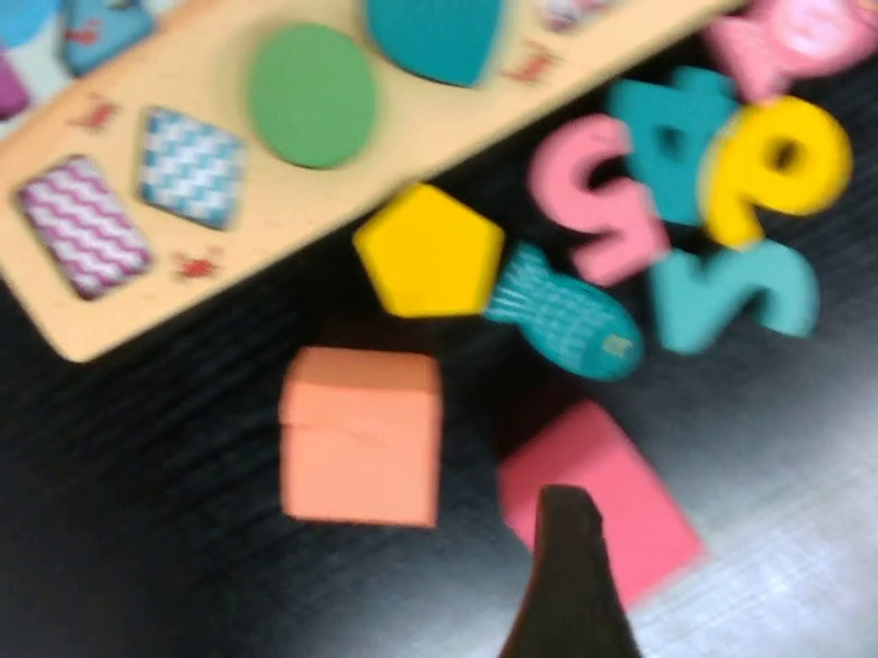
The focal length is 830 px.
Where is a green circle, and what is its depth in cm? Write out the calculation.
Location: (312, 98)
Endpoints: (247, 95), (377, 95)
Apparent span = 377 − 247 = 130 px
True span ≈ 3.4 cm
Depth = focal length × true span / apparent span = 830 × 3.4 / 130 = 21.7 cm
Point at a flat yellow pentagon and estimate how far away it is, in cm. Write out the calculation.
Location: (430, 251)
Endpoints: (367, 222), (488, 297)
Apparent span = √((488 − 367)² + (297 − 222)²) = 142 px
True span ≈ 3.9 cm
Depth = focal length × true span / apparent span = 830 × 3.9 / 142 = 22.8 cm
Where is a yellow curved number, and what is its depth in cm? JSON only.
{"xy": [774, 156], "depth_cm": 22.7}
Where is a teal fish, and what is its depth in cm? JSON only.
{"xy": [565, 320], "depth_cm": 23.1}
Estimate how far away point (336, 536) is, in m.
0.247
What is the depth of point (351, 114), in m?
0.219
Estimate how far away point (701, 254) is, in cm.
23.3
